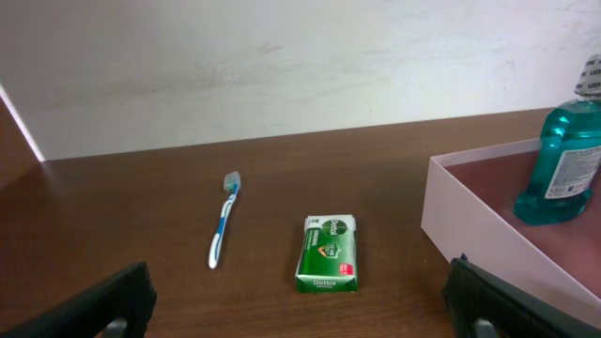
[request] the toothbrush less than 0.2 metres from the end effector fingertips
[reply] No.
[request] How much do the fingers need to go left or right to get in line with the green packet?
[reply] Right 0.023 metres.
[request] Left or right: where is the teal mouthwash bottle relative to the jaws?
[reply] Right.
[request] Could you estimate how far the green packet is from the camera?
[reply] 0.281 metres.
